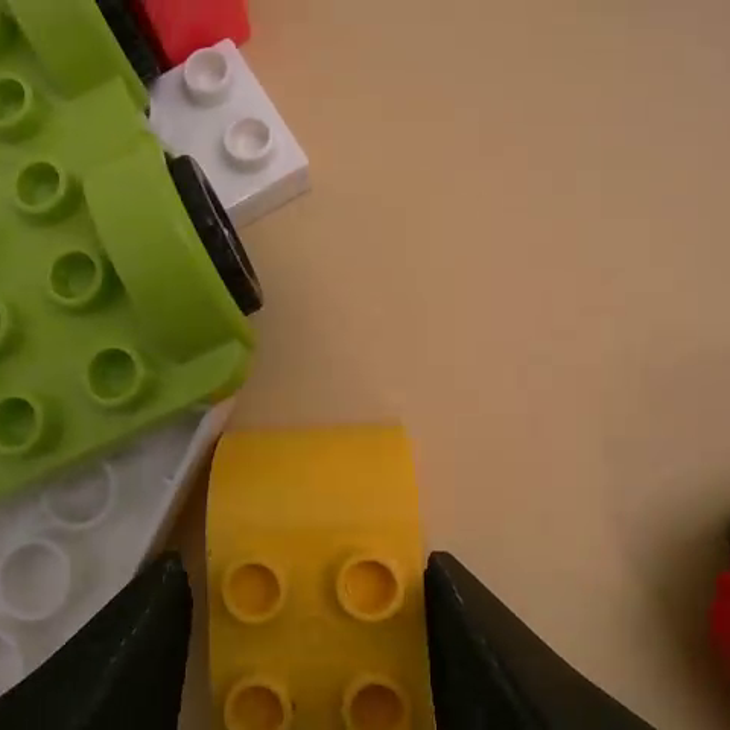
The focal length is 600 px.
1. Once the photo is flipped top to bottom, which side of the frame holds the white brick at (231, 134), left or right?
Left.
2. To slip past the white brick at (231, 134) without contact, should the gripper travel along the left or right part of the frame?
Right.
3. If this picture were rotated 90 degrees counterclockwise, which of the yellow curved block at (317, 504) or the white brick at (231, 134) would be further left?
The white brick.
